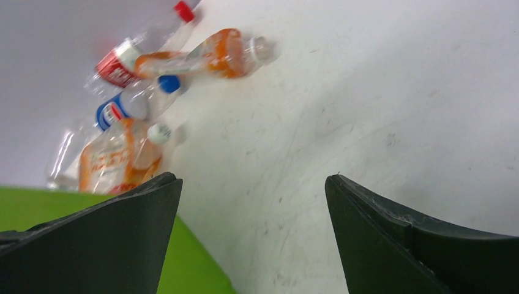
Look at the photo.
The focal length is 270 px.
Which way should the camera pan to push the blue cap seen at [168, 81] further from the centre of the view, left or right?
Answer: right
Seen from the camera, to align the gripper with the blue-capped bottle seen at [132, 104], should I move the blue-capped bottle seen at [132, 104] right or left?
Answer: right
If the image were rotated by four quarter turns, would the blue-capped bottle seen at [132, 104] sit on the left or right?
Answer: left
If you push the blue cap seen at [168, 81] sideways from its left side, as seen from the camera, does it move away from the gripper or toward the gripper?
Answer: toward the gripper
